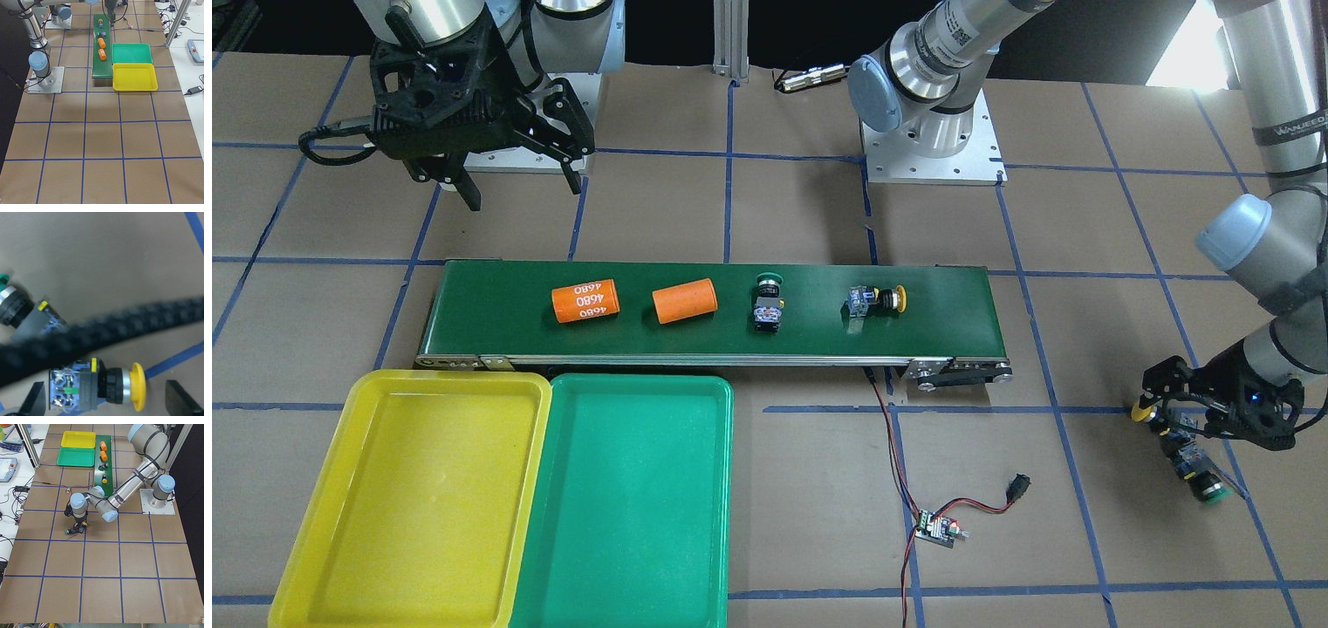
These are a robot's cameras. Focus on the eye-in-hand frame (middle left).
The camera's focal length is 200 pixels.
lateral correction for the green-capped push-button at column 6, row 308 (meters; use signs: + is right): -0.075
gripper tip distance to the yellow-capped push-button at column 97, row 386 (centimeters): 0.6
